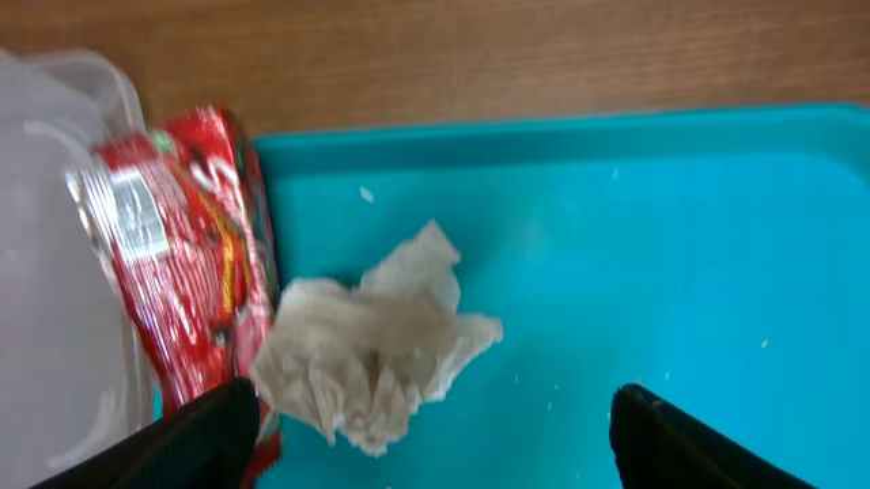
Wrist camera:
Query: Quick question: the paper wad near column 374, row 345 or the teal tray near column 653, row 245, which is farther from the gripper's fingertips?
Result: teal tray
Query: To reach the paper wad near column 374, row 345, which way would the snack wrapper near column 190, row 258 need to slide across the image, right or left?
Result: right
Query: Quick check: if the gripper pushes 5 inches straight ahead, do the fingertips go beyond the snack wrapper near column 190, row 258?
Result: yes
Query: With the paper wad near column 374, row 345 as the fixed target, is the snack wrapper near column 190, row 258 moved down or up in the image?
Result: down
